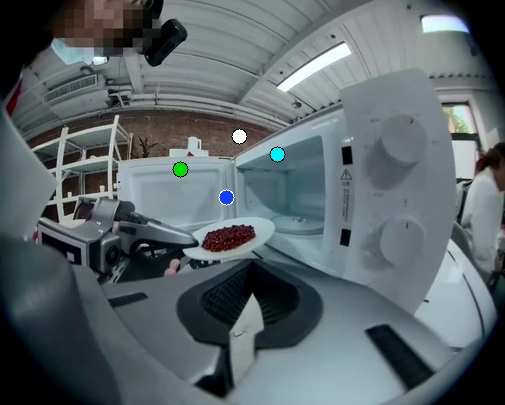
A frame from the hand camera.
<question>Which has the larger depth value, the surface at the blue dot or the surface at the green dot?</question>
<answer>The surface at the blue dot.</answer>
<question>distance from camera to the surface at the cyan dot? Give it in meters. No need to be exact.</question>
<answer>Around 0.24 m.</answer>
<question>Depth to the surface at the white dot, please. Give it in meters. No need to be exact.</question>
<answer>Around 2.32 m.</answer>
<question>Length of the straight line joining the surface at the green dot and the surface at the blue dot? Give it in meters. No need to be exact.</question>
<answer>Around 0.16 m.</answer>
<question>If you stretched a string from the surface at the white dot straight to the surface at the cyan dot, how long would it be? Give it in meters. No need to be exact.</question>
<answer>Around 2.46 m.</answer>
